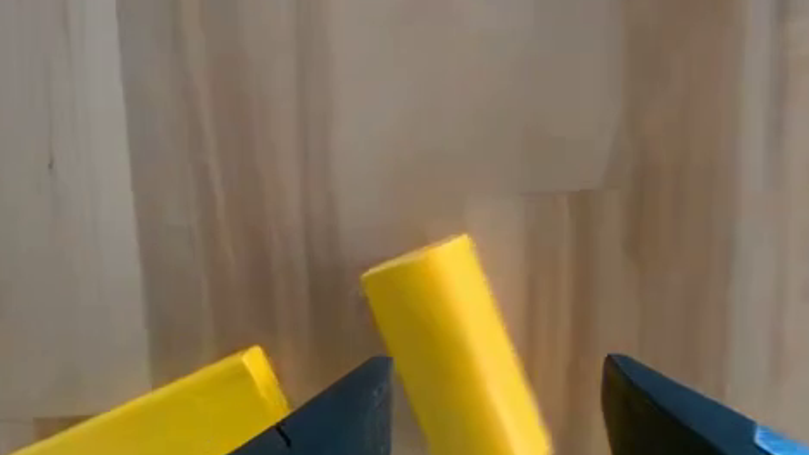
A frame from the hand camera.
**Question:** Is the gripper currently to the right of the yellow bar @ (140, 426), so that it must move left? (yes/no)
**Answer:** Yes.

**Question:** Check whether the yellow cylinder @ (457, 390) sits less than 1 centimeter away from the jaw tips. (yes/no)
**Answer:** No.

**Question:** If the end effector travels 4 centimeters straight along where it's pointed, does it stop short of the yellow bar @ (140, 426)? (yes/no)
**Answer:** No.

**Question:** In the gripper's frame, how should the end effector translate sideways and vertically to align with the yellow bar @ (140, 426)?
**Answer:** Left by 9.2 centimeters / down by 3.0 centimeters.

